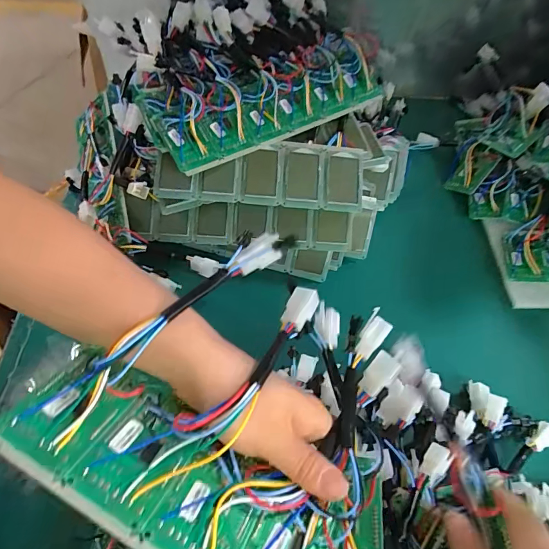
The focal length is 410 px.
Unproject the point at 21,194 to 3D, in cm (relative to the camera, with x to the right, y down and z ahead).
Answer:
(-17.4, -5.5, 28.0)

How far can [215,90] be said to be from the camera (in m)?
0.48

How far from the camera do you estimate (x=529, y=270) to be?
20.39 inches

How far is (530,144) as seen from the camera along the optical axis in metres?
0.56

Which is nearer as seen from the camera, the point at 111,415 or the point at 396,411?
the point at 111,415

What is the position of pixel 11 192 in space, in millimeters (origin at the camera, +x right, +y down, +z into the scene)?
(-179, -56, 277)

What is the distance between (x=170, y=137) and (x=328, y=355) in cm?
29.7

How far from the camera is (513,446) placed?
423 mm

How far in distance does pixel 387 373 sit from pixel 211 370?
119mm

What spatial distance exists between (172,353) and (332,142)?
0.36 meters

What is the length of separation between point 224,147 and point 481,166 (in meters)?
0.39

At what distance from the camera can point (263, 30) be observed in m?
0.54

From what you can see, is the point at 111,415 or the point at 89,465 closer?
the point at 89,465

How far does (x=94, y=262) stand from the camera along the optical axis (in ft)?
0.88

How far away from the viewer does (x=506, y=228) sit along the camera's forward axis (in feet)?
1.82

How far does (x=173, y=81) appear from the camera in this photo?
1.599 feet

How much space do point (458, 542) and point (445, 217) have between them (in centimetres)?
43.9

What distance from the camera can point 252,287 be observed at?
1.762ft

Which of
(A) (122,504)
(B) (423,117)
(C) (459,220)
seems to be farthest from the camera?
(B) (423,117)

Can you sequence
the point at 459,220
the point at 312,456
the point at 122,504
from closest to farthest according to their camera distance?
the point at 122,504
the point at 312,456
the point at 459,220

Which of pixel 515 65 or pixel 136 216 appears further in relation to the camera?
pixel 515 65

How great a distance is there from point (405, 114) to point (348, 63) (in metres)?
0.16

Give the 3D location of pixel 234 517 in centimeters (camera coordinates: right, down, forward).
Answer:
(-2.2, 13.3, 22.2)
